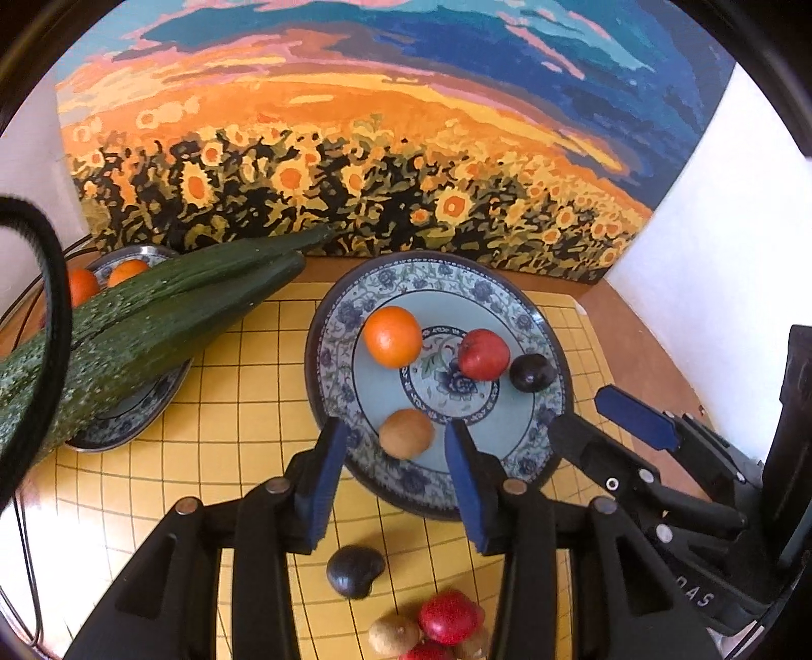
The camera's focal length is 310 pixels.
The blue-patterned plate located at <452, 296>, when compared with the small plate located at <142, 413> in the photo, sits on the right.
toward the small plate located at <142, 413>, the camera-relative depth direction for the blue-patterned plate located at <452, 296>: closer
Horizontal move in the image needed to bring the red fruit located at <483, 358> to the small plate located at <142, 413>: left.
the on-screen vertical direction for getting the blue-patterned plate located at <452, 296> to the small plate located at <142, 413> is down
